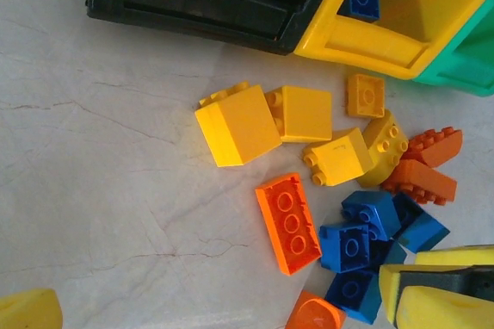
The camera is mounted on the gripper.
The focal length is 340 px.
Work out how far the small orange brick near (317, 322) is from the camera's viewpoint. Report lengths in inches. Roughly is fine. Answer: Looks like 9 inches.
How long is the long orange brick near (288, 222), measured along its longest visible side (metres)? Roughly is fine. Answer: Around 0.07 metres, longest side.
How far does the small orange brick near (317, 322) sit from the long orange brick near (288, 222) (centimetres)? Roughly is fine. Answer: Just about 8 centimetres.
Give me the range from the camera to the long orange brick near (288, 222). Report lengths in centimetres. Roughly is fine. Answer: 23 centimetres from the camera.
